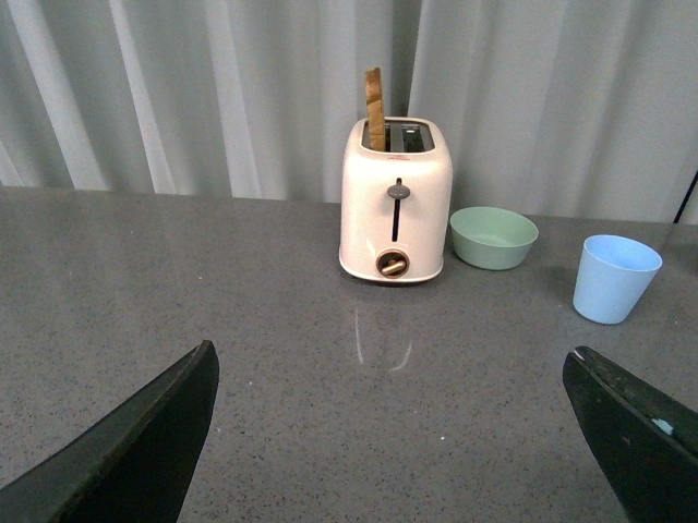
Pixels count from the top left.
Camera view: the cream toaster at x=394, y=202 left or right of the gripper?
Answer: Right, I think.
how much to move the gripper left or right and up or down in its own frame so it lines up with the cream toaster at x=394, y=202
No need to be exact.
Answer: You'd move 0.04 m to the right and 0.11 m down.
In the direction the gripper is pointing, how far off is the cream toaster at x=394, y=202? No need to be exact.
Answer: The cream toaster at x=394, y=202 is 0.37 m ahead.
